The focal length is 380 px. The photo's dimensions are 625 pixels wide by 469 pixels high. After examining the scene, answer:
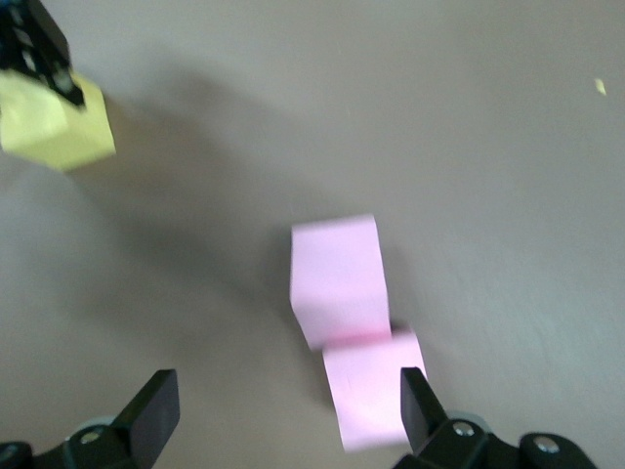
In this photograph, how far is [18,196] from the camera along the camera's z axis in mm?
358

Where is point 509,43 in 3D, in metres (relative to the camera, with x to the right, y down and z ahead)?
(0.159, -0.157, 0.306)

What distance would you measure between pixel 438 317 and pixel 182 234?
0.225 meters

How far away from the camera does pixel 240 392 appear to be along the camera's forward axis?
305mm

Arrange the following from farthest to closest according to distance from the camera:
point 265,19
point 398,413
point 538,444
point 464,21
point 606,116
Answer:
point 265,19, point 464,21, point 606,116, point 398,413, point 538,444

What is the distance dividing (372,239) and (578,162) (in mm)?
178

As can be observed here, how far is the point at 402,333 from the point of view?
29.1cm

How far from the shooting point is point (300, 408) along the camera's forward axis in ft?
0.977

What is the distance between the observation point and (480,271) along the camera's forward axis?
29.1 centimetres

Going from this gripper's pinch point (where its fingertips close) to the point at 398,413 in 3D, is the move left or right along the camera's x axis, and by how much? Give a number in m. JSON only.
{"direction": "right", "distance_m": 0.064}

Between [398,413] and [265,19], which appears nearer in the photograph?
[398,413]

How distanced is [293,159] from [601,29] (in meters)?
0.265

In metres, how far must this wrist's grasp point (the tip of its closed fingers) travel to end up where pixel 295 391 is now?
0.150

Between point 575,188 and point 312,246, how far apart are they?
0.208 m

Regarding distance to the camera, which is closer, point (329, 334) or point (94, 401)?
point (329, 334)

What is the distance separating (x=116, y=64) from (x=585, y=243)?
17.05 inches

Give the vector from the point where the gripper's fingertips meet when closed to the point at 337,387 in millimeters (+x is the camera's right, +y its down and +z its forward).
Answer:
(26, 39, 82)

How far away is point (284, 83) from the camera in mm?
330

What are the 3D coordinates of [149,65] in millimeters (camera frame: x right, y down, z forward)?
(-154, -159, 351)

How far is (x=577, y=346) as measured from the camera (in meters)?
0.275

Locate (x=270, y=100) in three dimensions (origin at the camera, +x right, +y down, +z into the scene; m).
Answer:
(-0.038, -0.119, 0.331)

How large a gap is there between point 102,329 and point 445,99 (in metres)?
0.356

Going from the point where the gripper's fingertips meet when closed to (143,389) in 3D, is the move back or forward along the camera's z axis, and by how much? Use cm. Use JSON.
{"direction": "back", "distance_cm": 3.4}

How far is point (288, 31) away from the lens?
334 mm

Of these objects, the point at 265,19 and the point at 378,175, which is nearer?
the point at 378,175

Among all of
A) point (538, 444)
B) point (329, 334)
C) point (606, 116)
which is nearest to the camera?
point (538, 444)

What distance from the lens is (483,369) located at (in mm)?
283
